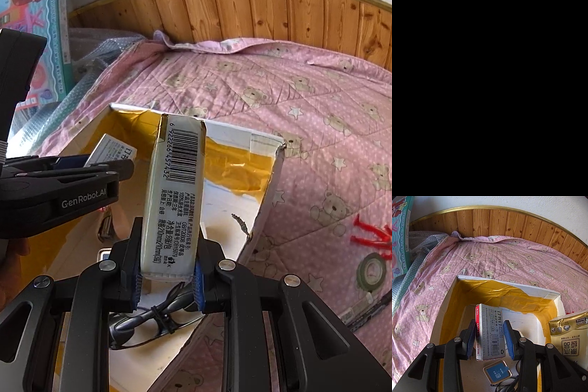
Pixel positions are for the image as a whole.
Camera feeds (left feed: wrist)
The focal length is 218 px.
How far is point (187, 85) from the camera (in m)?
0.441
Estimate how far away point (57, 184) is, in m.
0.097
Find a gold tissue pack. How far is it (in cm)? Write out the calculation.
Location: (177, 194)
Opposite edges: (145, 196), (201, 201)
Apparent span = √((201 - 145)² + (201 - 196)²) = 56 px
Physical span ≈ 2.3 cm
Distance from the camera = focal length × physical span / apparent span = 218 × 2.3 / 56 = 9.0 cm
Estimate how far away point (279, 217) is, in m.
0.244
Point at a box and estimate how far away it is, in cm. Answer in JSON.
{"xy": [269, 188], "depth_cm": 14.7}
